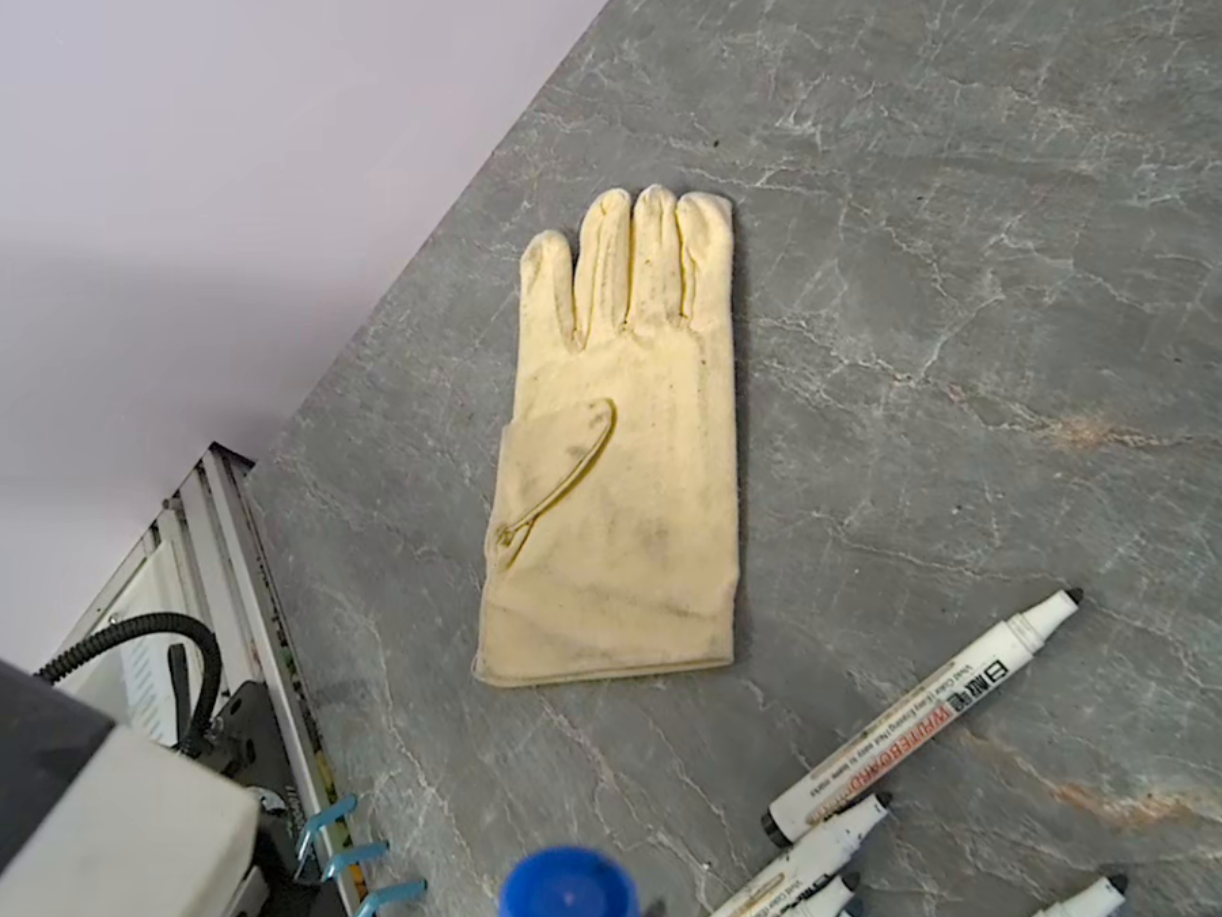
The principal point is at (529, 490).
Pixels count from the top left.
In the camera's frame, with x right, y down, z forward, what is the (x, y, z) position of the cream glove in inches? -> 1.1, -0.3, 16.7
